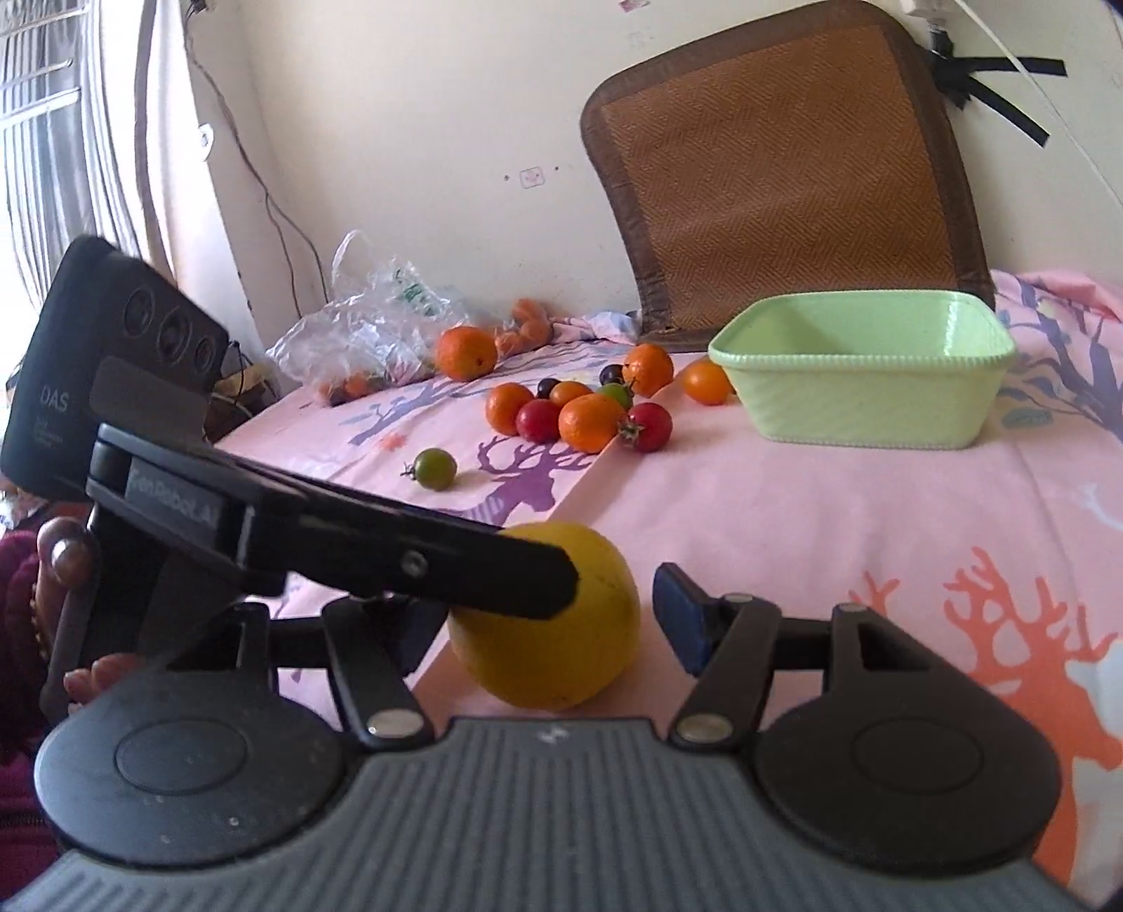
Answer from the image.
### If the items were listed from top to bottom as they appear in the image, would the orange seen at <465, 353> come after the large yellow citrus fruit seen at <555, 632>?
No

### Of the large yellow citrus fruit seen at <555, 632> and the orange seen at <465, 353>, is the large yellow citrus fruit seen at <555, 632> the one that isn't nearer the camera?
No

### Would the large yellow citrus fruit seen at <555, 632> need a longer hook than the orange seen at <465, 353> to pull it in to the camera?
No

